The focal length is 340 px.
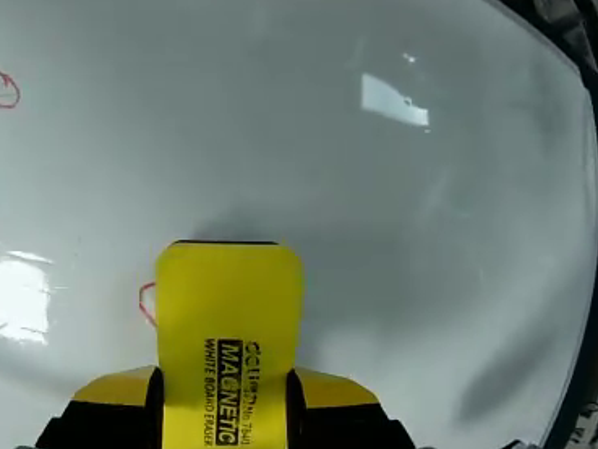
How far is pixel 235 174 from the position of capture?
149mm

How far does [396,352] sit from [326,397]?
0.316ft

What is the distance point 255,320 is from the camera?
0.355 ft

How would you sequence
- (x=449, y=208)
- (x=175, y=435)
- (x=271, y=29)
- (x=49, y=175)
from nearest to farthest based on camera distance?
(x=175, y=435) → (x=49, y=175) → (x=271, y=29) → (x=449, y=208)

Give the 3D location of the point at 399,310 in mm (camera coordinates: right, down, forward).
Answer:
(56, 45, 175)

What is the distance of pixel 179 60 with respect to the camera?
0.141 metres

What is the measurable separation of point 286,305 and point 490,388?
20.2cm

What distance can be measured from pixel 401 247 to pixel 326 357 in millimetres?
68

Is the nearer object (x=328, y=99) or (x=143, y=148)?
(x=143, y=148)

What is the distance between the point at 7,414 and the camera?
11.2 cm

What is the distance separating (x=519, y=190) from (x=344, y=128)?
14.5 centimetres

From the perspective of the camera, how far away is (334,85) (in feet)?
0.536

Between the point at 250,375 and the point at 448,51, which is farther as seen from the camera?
the point at 448,51

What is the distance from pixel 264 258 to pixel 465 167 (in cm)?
14.6

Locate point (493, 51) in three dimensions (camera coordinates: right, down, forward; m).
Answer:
(0.154, -0.126, 0.204)

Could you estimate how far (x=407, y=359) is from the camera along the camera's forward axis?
179mm

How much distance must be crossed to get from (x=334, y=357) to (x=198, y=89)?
0.478 ft

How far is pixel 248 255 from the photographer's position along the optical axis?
10.9 centimetres

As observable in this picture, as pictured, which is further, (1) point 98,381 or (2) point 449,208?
(2) point 449,208

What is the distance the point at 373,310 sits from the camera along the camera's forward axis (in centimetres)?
17.0

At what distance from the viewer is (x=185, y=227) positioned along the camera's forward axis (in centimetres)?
14.2

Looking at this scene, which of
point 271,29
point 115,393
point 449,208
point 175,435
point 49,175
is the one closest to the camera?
point 115,393

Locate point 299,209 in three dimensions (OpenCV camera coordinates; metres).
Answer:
(0.000, -0.007, 0.158)
